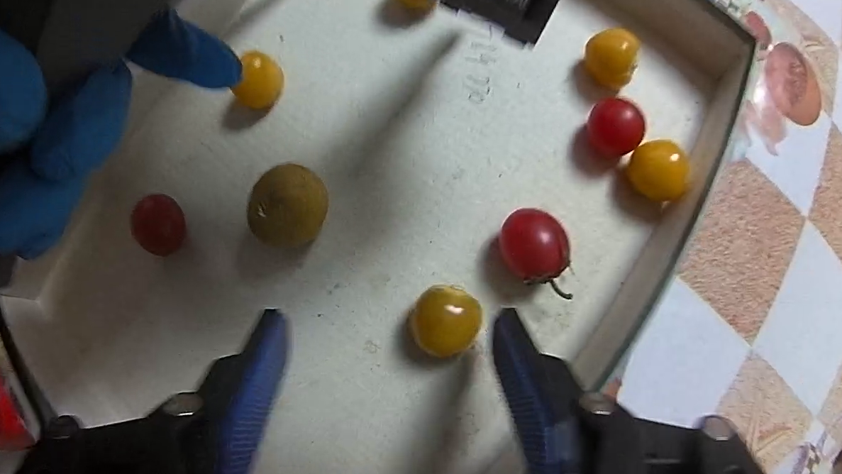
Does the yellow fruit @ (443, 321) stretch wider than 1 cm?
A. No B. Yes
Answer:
B.
